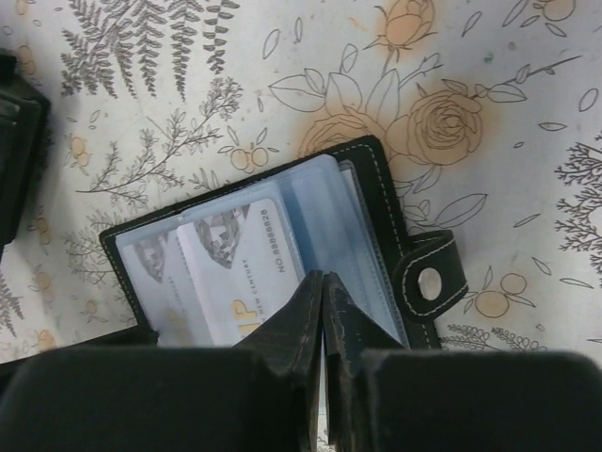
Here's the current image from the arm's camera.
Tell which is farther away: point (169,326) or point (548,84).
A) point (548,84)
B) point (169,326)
B
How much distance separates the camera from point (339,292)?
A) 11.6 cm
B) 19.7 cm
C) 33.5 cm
A
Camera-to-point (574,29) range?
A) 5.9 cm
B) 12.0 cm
B
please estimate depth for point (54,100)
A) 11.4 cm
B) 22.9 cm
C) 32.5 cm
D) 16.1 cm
B
